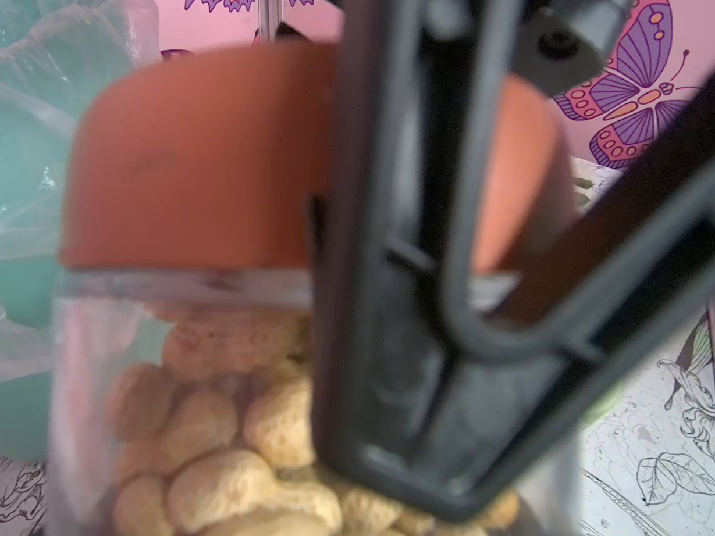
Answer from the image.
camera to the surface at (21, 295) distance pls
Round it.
The camera is 0.15m from the surface at (21, 295).
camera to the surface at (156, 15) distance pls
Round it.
The camera is 0.20m from the surface at (156, 15).
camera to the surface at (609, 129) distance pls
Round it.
The camera is 0.64m from the surface at (609, 129).
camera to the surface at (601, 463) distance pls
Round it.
The camera is 0.35m from the surface at (601, 463).
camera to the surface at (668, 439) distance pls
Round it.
The camera is 0.37m from the surface at (668, 439).
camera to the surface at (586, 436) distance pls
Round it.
The camera is 0.36m from the surface at (586, 436).
